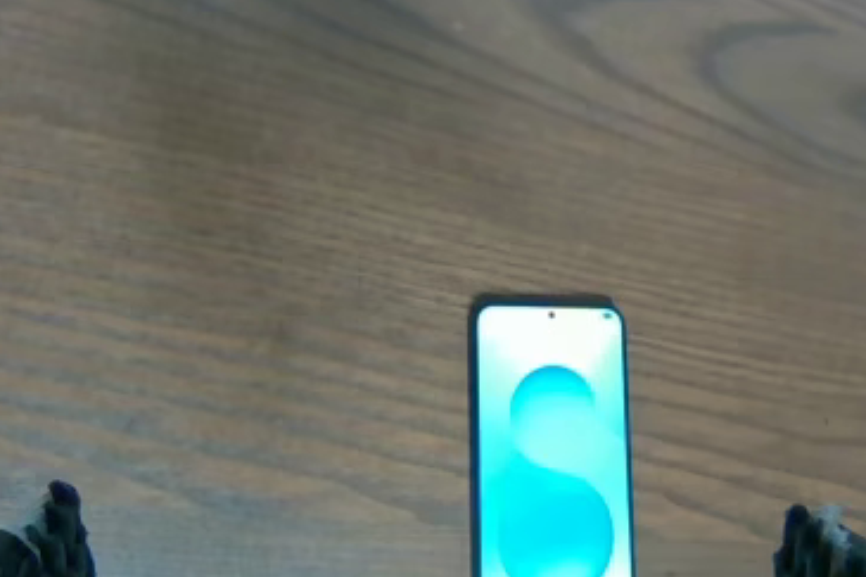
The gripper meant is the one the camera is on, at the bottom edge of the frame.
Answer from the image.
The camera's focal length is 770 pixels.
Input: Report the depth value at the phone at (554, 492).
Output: Roughly 13.2 inches.
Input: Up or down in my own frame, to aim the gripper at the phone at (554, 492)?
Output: Down.
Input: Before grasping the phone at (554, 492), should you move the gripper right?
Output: yep
